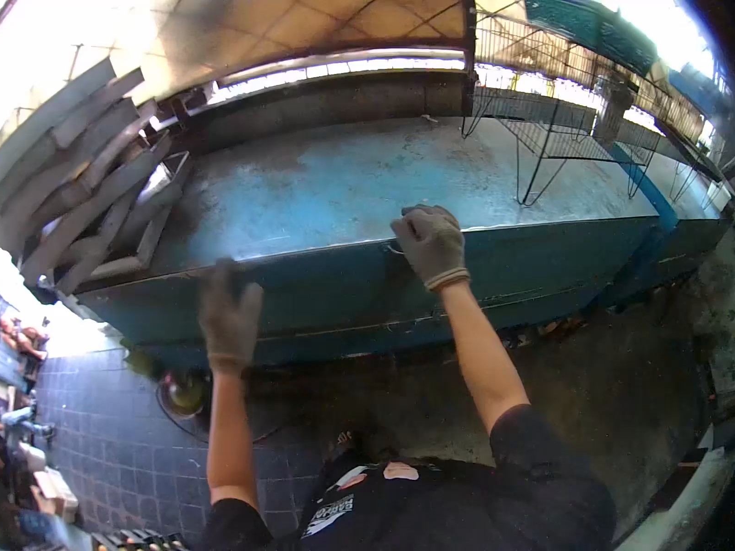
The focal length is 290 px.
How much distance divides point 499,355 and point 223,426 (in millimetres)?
459

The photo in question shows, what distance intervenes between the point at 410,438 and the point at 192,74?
1.82m

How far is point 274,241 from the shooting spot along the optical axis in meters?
0.55

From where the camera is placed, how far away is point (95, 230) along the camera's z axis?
0.40m

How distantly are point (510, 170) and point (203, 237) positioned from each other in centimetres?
79.0

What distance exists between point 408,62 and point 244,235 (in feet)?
2.93

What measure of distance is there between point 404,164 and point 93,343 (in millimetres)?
3018

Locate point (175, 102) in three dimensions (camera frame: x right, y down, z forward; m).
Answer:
(-0.645, -0.610, 0.689)

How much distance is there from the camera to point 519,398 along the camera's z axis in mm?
360

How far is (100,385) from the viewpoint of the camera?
1556mm

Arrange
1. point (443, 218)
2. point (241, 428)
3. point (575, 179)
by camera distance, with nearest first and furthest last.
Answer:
point (241, 428) → point (443, 218) → point (575, 179)

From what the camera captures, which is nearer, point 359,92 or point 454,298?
point 454,298

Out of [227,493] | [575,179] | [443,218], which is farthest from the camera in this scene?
[575,179]

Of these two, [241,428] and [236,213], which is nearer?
[241,428]

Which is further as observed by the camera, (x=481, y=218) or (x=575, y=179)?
(x=575, y=179)

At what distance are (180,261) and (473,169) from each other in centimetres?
74.5

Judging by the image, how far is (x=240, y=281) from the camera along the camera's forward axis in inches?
16.73

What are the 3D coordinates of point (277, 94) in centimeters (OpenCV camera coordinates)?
(-29.5, -63.0, 80.7)

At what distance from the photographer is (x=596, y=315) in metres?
1.26

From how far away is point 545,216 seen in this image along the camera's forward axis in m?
0.58

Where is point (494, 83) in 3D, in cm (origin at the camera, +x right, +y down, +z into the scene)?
(237.0, -340.2, 390.3)

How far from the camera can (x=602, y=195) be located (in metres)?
0.63

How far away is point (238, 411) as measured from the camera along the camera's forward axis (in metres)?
0.41
